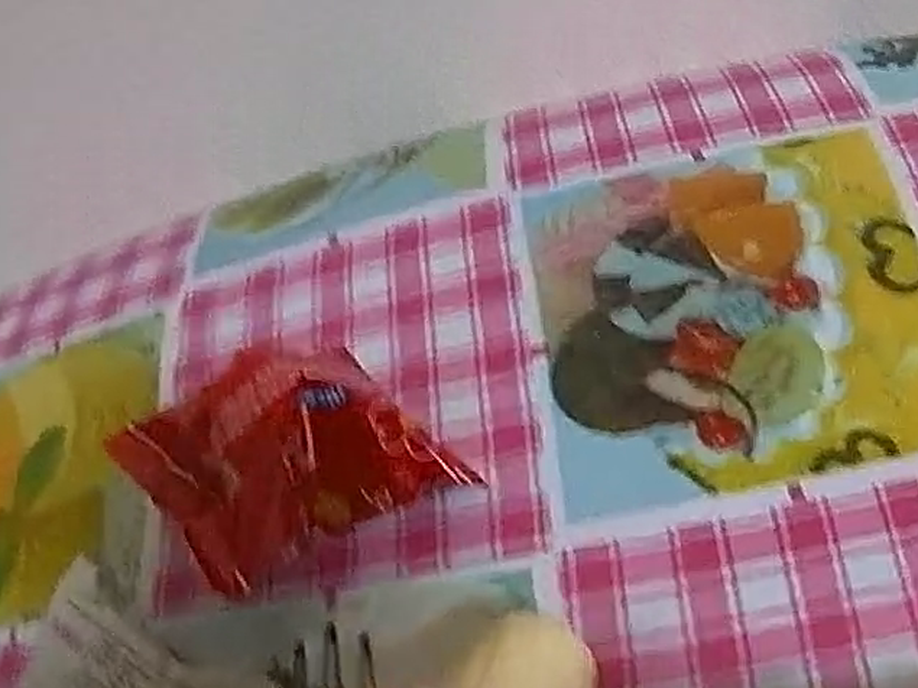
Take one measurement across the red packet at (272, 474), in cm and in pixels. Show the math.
Physical size: about 6.0 cm
Opposite edges: (184, 533), (388, 399)
Size in the image = sqrt((388 - 184)^2 + (533 - 399)^2) = 244 px
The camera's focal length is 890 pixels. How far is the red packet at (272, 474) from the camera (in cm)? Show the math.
Distance = focal length * physical size / size in the image = 890 * 6.0 / 244 = 21.9 cm
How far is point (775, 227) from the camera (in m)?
0.25
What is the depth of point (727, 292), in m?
0.24
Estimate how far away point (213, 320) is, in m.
0.30
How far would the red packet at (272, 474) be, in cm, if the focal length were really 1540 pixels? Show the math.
Distance = focal length * physical size / size in the image = 1540 * 6.0 / 244 = 37.9 cm
